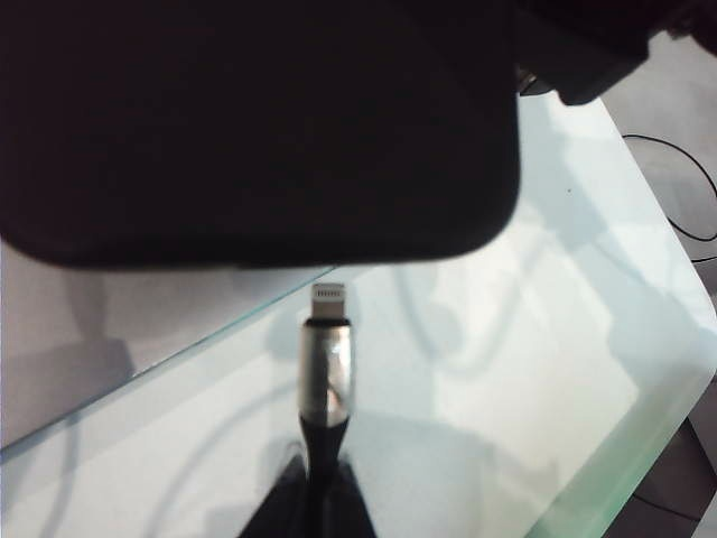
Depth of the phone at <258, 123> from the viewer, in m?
0.069
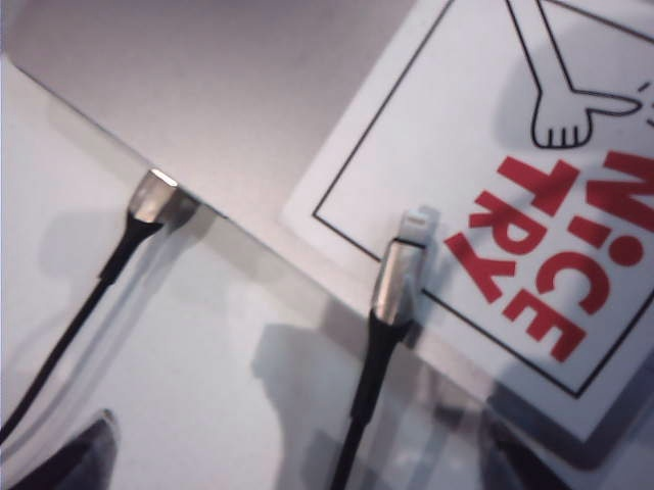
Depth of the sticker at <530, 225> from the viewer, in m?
0.108
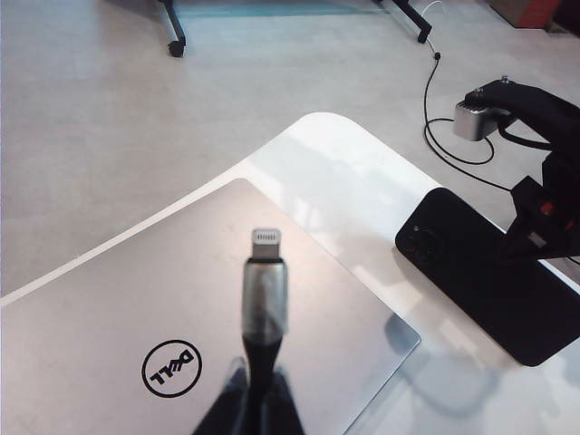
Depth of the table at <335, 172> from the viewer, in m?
0.472
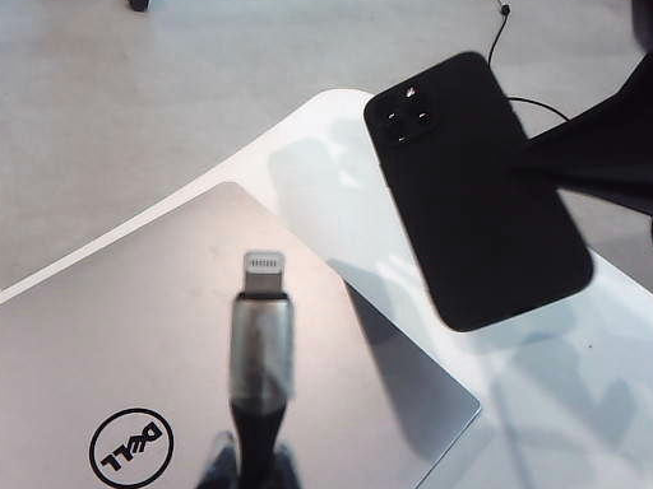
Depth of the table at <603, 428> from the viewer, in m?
0.372
